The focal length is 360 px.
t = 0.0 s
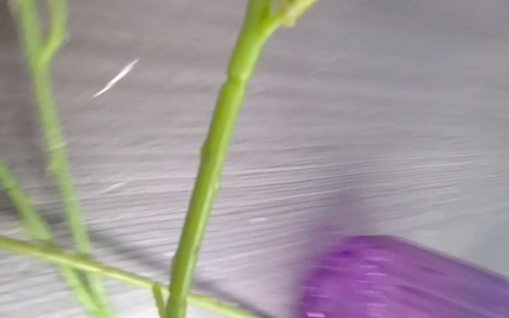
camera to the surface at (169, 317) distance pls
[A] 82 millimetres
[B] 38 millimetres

A

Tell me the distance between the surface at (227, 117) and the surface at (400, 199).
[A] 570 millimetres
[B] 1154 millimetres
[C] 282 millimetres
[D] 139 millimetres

C

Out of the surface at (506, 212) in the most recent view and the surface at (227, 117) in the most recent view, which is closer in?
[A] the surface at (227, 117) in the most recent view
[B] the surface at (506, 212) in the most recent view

A

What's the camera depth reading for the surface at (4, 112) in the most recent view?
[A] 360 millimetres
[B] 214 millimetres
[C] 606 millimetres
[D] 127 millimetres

D

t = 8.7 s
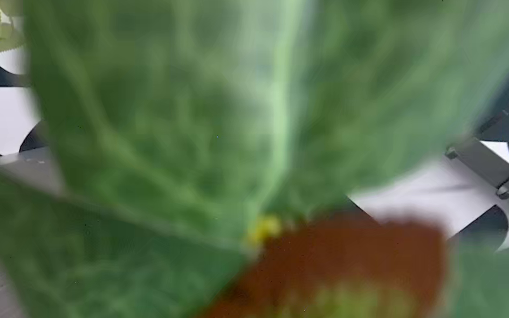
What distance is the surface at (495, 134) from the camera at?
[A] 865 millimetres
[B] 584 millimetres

B

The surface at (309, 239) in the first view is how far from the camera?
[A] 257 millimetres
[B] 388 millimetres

A

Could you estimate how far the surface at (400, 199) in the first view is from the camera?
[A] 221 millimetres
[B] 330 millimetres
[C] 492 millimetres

B

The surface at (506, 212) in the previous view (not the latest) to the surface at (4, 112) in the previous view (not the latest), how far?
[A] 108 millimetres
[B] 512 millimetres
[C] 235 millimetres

B

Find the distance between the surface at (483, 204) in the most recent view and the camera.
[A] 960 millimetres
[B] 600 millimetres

B

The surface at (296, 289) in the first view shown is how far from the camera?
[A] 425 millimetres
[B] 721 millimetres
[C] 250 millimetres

C

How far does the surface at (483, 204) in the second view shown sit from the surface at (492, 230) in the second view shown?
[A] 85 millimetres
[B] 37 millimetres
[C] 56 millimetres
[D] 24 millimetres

B

